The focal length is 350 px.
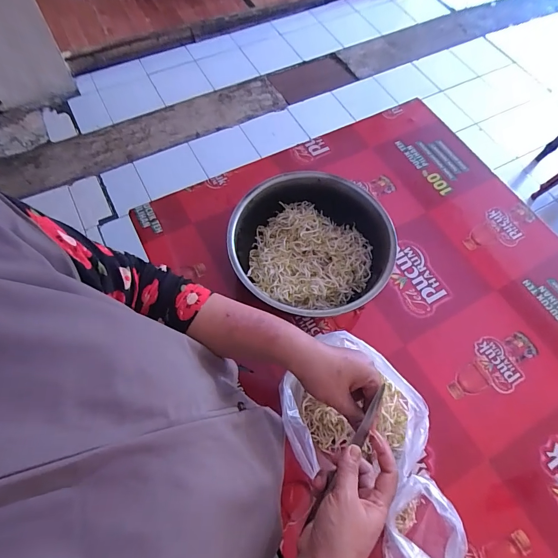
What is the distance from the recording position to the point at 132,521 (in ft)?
0.663

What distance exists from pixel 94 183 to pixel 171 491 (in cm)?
179.9

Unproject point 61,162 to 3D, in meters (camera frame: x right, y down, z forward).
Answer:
(-1.081, -0.580, 1.762)

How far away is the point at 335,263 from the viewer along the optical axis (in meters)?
0.693

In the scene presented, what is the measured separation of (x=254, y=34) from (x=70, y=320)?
2477mm

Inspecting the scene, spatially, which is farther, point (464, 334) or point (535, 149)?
point (535, 149)

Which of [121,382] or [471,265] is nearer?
[121,382]

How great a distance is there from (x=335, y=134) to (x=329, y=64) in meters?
1.524

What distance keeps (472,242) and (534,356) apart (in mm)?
252

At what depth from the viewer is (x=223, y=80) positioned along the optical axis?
2.227m

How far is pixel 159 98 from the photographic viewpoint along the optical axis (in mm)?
2077

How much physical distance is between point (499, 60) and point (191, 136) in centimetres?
185.2

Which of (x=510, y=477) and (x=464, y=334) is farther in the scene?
(x=464, y=334)

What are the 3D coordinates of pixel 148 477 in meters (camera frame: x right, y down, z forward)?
(-0.080, 0.122, 0.218)

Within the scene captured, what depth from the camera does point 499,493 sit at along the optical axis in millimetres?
566

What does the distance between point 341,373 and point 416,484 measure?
0.228m

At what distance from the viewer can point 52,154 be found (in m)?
1.778

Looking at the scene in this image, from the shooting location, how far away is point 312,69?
2.124 m

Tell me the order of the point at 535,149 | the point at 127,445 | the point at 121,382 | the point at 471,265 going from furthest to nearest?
the point at 535,149 → the point at 471,265 → the point at 121,382 → the point at 127,445

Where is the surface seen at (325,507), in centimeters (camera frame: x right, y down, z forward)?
(4.4, 21.5, 33.4)

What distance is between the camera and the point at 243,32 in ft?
7.157

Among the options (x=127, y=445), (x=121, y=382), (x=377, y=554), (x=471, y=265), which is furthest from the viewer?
(x=471, y=265)

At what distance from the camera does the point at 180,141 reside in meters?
1.839
